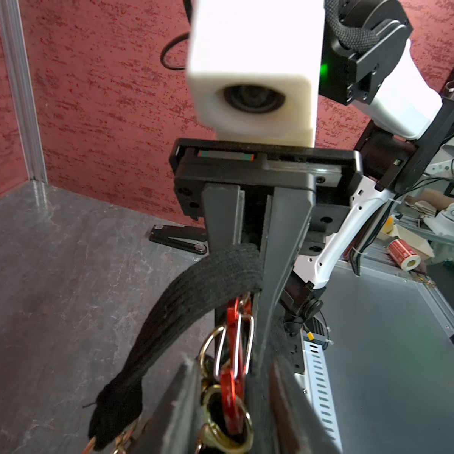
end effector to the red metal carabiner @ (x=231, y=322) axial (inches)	0.6
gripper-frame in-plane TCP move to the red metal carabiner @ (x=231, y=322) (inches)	0.0 left; 0.3 up
